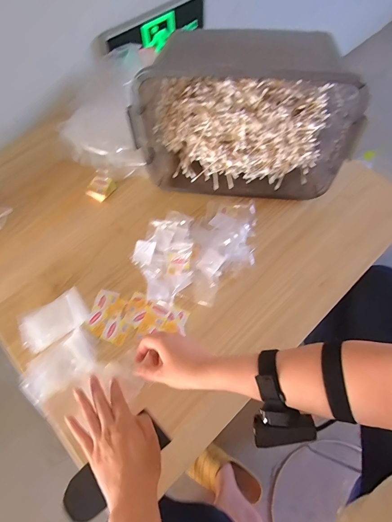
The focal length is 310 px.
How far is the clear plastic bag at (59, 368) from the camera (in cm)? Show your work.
Edge pixels: (23, 391), (94, 341)
True size ≈ 14.2 cm
Apparent size = √((94 - 23)² + (391 - 341)²) = 87 px
Depth = focal length · true size / apparent size = 310 · 14.2 / 87 = 50.6 cm
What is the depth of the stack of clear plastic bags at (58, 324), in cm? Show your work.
Edge pixels: (21, 341), (85, 303)
True size ≈ 13.1 cm
Apparent size = √((85 - 21)² + (341 - 303)²) = 74 px
Depth = focal length · true size / apparent size = 310 · 13.1 / 74 = 54.9 cm
